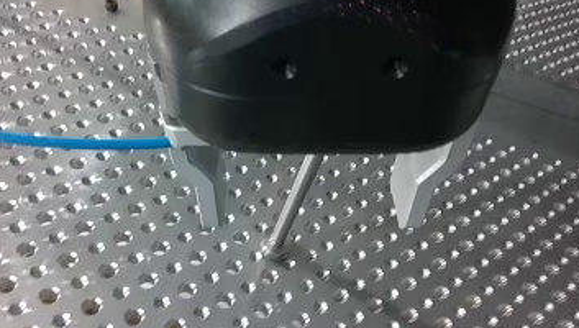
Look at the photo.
How far away does the point at (x=156, y=173) sit from the point where this was shot, in metres? ~0.29 m
How much distance lies between the thin post near (x=292, y=210) and the point at (x=284, y=263), point to point, in metres? ~0.04 m
Depth to the point at (x=506, y=273), please. [metres] ~0.32 m
Depth reading at the thin post near (x=292, y=210), in metres? ~0.26 m
What depth would a depth sensor at the camera report for the point at (x=159, y=212), in metres? ~0.28 m
Report the point-to-point distance between the point at (x=28, y=168) and the point at (x=574, y=17). [metres] ~0.61 m
farther from camera: the point at (x=574, y=17) or the point at (x=28, y=168)? the point at (x=574, y=17)
Find the real distance, not the image one, between the point at (x=159, y=212) and the point at (x=156, y=173). [metres] ~0.03 m
